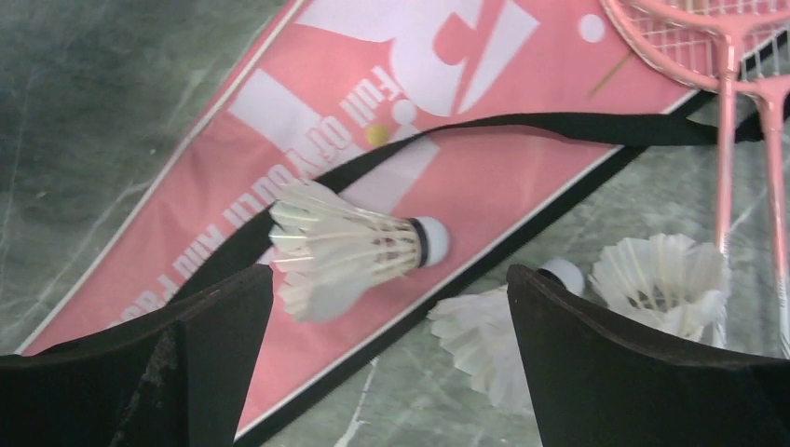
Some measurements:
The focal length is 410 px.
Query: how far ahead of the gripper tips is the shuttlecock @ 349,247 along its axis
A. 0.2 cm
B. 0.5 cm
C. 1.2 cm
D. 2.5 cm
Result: D
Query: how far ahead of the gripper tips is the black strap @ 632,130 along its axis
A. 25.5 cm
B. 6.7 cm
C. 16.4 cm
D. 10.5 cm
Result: D
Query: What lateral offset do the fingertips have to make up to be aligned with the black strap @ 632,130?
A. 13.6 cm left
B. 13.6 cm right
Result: B
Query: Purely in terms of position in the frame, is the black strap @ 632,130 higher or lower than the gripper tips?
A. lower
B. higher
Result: B
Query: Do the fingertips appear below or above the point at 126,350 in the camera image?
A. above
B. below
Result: A
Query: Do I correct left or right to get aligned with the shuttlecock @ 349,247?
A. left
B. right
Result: A
